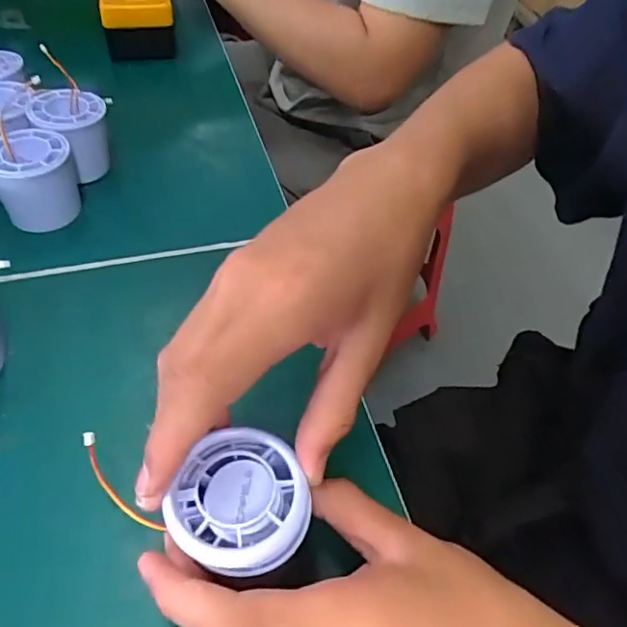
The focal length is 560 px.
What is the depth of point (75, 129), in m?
0.407
